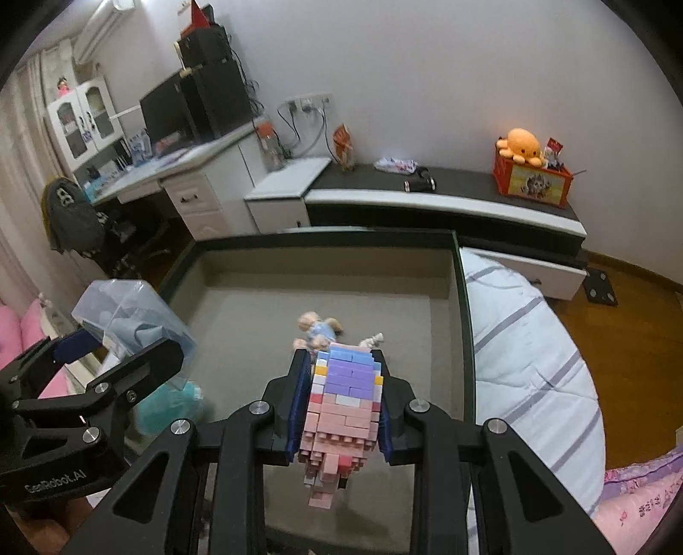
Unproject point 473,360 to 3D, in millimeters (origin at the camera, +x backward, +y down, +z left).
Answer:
(-131, 38, -77)

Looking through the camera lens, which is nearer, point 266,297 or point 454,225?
point 266,297

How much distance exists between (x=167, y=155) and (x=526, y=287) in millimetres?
1685

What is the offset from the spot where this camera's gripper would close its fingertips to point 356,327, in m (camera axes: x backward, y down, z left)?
(-0.096, -0.007, -0.016)

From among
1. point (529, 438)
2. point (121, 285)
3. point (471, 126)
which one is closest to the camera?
point (121, 285)

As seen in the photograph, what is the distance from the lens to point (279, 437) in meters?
0.068

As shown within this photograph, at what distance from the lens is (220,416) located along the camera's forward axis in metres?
0.188

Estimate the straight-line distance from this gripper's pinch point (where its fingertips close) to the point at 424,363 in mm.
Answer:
94

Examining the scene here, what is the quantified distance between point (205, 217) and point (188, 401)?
1.078 metres

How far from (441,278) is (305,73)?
121.0cm

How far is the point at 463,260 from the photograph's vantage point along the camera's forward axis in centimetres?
25.5

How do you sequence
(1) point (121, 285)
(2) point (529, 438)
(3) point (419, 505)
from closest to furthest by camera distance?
(3) point (419, 505) < (1) point (121, 285) < (2) point (529, 438)

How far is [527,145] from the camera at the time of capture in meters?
0.664

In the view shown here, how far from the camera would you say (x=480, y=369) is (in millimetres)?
176

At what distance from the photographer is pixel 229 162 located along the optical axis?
0.966 m

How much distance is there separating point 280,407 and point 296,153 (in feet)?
4.628

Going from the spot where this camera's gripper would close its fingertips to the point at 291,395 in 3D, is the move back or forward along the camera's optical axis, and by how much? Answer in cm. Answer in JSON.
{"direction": "back", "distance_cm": 4.7}

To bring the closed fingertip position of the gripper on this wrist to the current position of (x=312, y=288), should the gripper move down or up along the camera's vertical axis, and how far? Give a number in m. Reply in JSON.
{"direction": "up", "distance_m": 0.040}

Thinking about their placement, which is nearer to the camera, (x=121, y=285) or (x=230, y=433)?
(x=230, y=433)

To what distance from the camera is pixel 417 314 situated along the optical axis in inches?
8.78

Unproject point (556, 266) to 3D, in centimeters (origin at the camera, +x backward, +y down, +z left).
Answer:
(-76.2, -10.2, -85.7)

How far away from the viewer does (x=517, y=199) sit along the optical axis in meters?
0.826

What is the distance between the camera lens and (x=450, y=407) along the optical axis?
6.36 inches

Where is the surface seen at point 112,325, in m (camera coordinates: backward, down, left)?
(-0.088, 0.015, 0.103)

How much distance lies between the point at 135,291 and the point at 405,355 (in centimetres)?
18.8

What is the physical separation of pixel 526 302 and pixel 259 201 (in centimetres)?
110.7

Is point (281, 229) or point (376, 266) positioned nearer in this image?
point (376, 266)
